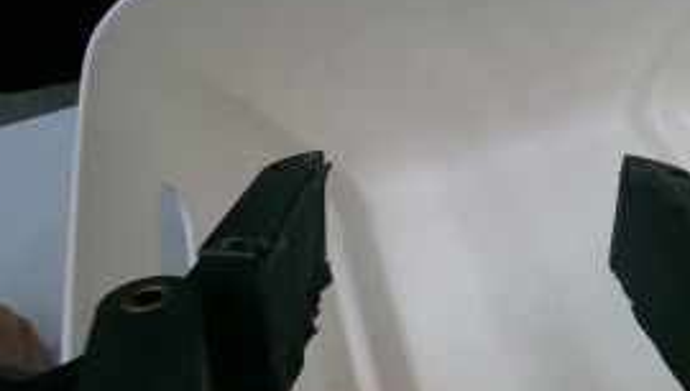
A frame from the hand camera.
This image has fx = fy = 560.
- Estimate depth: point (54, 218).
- Looks like 317 mm.
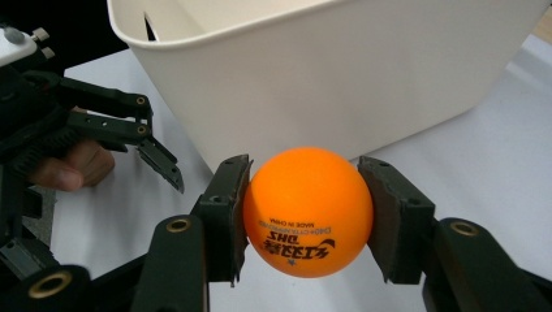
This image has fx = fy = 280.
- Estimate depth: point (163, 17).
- Looks like 226 mm.
